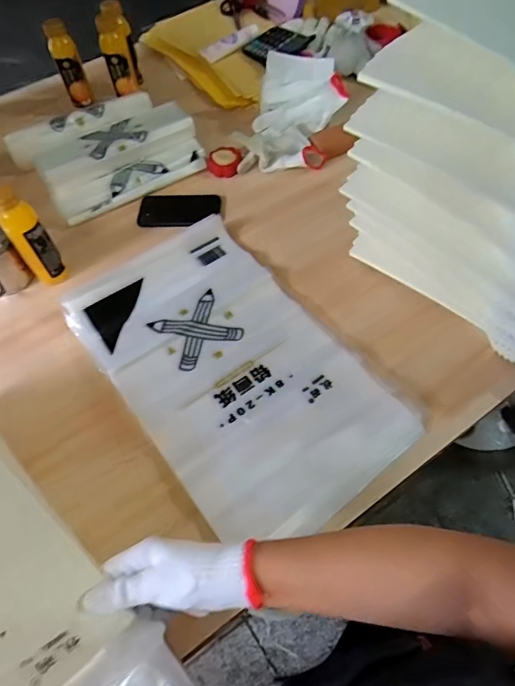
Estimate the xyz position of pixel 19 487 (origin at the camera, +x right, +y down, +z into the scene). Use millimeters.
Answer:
(-233, 142, 451)

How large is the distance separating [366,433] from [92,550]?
1.186ft

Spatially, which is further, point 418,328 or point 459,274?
point 418,328

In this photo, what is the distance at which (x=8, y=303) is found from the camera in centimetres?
74.5

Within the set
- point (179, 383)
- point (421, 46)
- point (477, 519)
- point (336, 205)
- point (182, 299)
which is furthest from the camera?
point (477, 519)

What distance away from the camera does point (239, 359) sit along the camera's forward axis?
0.67m

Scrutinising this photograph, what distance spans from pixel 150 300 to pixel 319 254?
12.00 inches

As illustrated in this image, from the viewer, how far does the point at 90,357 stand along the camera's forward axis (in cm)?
68.6

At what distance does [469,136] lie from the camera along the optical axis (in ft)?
1.44

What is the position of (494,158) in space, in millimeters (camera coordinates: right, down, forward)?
(220, -171, 428)

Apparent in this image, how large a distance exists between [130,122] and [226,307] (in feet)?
1.42

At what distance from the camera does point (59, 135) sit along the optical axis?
0.87 metres

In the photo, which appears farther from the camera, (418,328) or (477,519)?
(477,519)

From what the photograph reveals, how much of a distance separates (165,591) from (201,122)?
0.89m

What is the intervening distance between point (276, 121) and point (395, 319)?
1.556ft

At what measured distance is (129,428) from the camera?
61.9 centimetres

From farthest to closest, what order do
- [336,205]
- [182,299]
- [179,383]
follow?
[336,205]
[182,299]
[179,383]

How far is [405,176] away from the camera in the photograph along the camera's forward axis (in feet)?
1.82

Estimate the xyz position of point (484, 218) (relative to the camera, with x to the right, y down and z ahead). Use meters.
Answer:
(0.239, -0.130, 0.484)

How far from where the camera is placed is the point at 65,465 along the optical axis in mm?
602

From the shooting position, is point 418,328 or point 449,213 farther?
point 418,328

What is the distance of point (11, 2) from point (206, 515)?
2186 mm

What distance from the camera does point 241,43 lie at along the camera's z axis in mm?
1016
